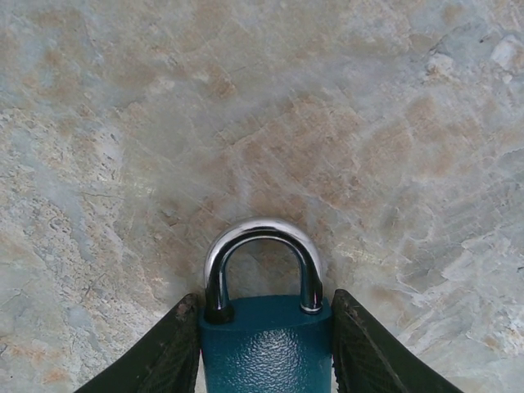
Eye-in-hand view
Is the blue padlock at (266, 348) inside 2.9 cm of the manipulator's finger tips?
yes

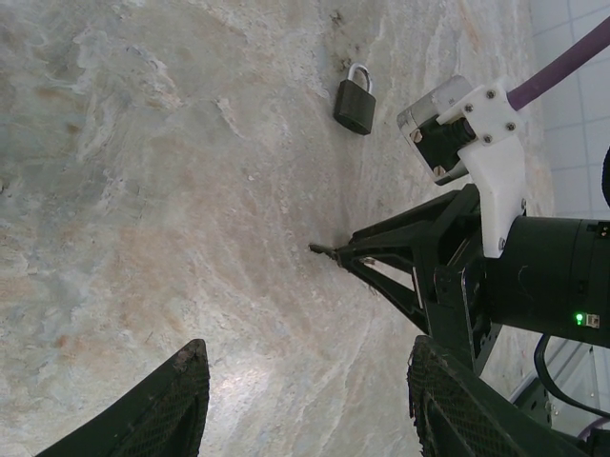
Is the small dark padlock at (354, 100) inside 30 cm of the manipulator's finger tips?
yes

